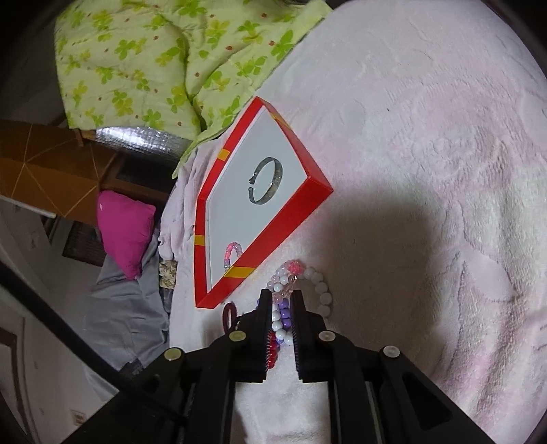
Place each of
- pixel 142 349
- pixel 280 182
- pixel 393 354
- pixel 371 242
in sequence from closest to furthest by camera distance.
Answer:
1. pixel 393 354
2. pixel 371 242
3. pixel 280 182
4. pixel 142 349

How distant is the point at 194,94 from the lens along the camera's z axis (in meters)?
0.615

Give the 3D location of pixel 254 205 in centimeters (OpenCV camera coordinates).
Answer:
(-2.9, -4.5, 26.6)

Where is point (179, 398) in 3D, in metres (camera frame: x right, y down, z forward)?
(-0.032, 0.052, 0.049)

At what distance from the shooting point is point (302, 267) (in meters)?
0.183

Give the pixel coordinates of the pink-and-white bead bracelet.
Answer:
[285,282]

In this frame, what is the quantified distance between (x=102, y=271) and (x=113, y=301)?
0.305m

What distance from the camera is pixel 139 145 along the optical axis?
833 millimetres

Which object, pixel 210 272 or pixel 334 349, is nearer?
pixel 334 349

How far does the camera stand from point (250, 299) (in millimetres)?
243

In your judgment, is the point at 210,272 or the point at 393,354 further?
the point at 210,272

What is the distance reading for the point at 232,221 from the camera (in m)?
0.312

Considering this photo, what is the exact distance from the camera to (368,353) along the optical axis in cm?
7.0

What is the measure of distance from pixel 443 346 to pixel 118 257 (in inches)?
43.37

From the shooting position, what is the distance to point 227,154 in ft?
1.273

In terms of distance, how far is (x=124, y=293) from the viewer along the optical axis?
2.487 ft

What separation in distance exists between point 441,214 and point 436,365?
0.294 feet

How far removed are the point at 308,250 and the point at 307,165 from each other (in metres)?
0.074
